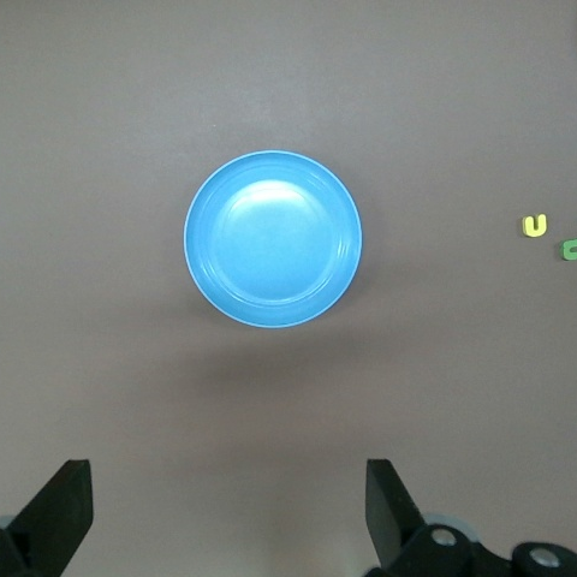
end effector tip to the blue plate at (273, 235) distance ... 393 mm
